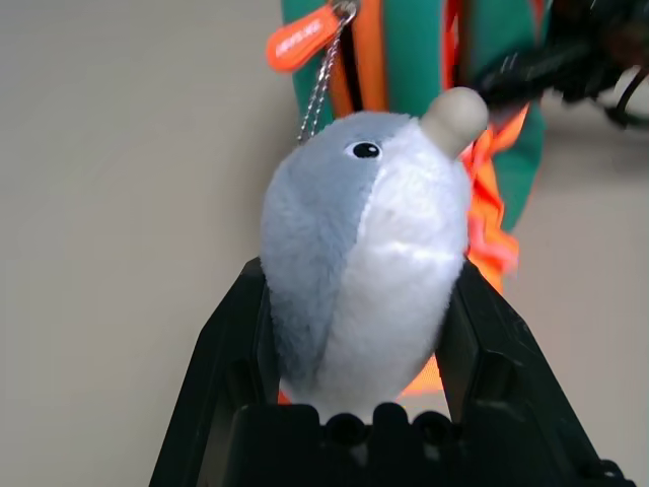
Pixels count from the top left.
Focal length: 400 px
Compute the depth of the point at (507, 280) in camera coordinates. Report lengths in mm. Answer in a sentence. Measured from the camera, the point at (507, 280) is 309 millimeters away.
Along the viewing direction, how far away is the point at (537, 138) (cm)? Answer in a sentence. The point at (537, 138) appears at a camera distance of 28.6 centimeters.
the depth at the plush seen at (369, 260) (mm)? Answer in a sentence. The plush seen at (369, 260) lies at roughly 86 millimeters from the camera.
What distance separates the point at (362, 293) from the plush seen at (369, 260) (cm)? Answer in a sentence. The segment joining the point at (362, 293) and the plush seen at (369, 260) has a length of 0.8 centimeters.
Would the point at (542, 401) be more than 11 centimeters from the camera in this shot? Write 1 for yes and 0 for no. 0
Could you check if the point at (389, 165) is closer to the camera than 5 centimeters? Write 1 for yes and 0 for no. 0
